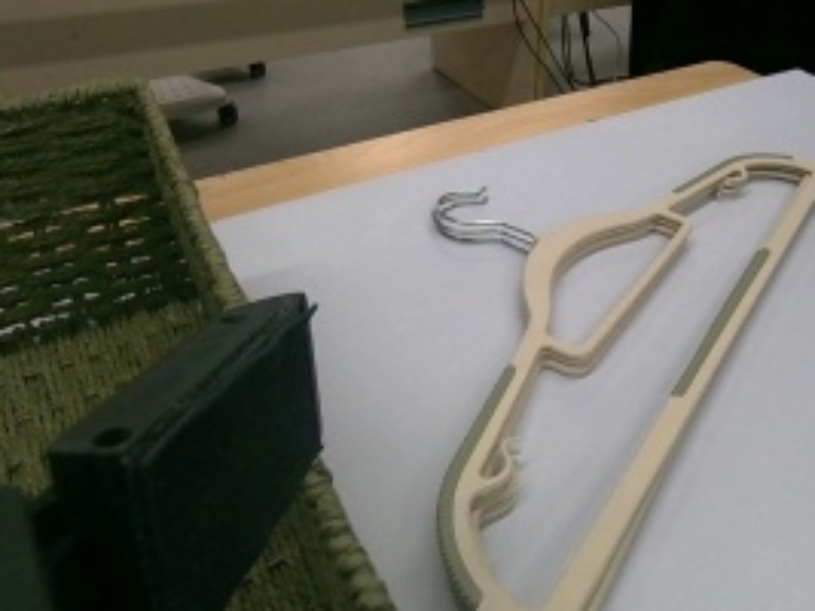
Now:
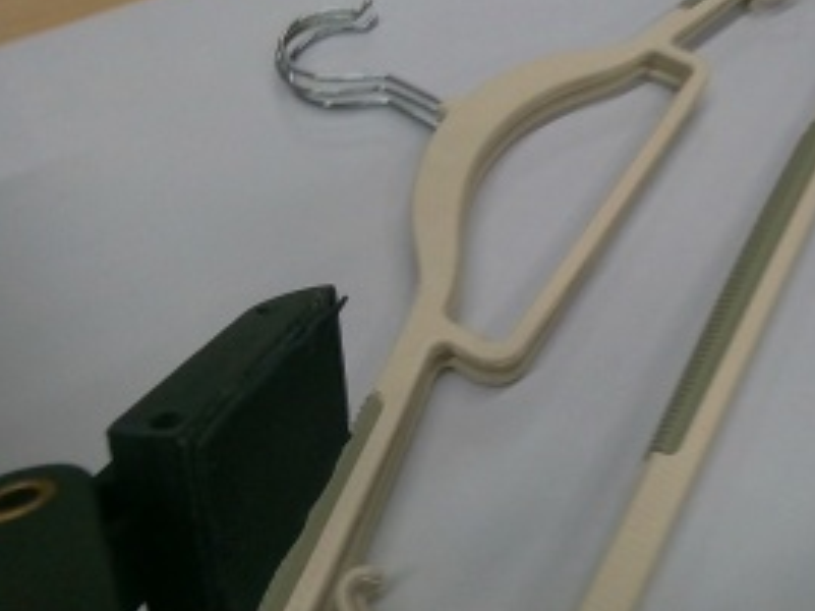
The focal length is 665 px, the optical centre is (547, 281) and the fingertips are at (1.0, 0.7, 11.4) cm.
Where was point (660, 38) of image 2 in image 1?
[662, 207]
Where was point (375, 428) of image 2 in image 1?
[513, 379]
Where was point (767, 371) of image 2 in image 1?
[737, 367]
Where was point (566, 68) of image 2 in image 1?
[609, 220]
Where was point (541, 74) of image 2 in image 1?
[594, 222]
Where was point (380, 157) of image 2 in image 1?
[496, 266]
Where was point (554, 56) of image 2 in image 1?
[599, 215]
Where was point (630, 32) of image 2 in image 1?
[643, 206]
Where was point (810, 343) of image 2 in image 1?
[763, 359]
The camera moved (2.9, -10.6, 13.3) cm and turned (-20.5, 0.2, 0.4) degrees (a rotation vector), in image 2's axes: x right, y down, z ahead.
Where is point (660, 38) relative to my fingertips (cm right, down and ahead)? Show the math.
Match in image 1: (662, 207)
Lens distortion: small
Corrected for the turn = (662, 207) rotated by (20.5, -0.2, -0.4) degrees = (671, -56)
Shift in y = -56 − 38 = -94 px
Pixels from centre = -56 − 281 = -337 px
Depth = (focal length × move down − pixels from centre × move ahead) / shift = (665 × (-10.6) − (-337) × 13.3) / (-94) = (-7049 − (-4482.1)) / (-94) = -2566.9 / (-94) = 27.3 cm
Right of the camera = (x − centre x) × depth / focal length = (660 − 547) × 27.3 / 665 = 4.6 cm
Down from the camera = (y − centre y) × depth / focal length = (38 − 281) × 27.3 / 665 = -10.0 cm
Offset = (right, down, depth) − fingertips = (4.6, -10.0, 27.3) − (1.0, 0.7, 11.4) = (3.6, -10.7, 15.9) cm
Would closing now pinch that exact spot? no
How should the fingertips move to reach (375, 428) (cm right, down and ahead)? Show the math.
Match in image 1: (513, 379)
Lens distortion: small
Corrected for the turn = (513, 379) rotated by (20.5, -0.2, -0.4) degrees = (510, 138)
Shift in y = 138 − 428 = -290 px
Pixels from centre = 138 − 281 = -143 px
Depth = (focal length × move down − pixels from centre × move ahead) / shift = (665 × (-10.6) − (-143) × 13.3) / (-290) = (-7049 − (-1901.9)) / (-290) = -5147.1 / (-290) = 17.7 cm
Right of the camera = (x − centre x) × depth / focal length = (375 − 547) × 17.7 / 665 = -4.6 cm
Down from the camera = (y − centre y) × depth / focal length = (428 − 281) × 17.7 / 665 = 3.9 cm
Offset = (right, down, depth) − fingertips = (-4.6, 3.9, 17.7) − (1.0, 0.7, 11.4) = (-5.6, 3.2, 6.3) cm
Would closing now pinch that exact spot? no
